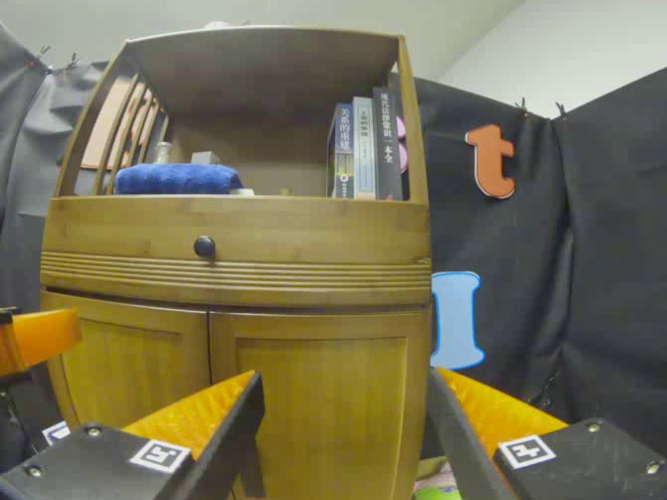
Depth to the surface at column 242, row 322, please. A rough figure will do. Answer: about 35 cm
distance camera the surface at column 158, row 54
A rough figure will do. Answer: about 55 cm
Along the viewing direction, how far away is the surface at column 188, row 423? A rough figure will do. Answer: about 9 cm
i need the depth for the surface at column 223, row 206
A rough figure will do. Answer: about 38 cm
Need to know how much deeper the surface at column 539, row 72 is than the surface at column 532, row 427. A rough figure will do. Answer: about 122 cm
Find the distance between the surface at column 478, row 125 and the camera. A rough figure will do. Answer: about 101 cm
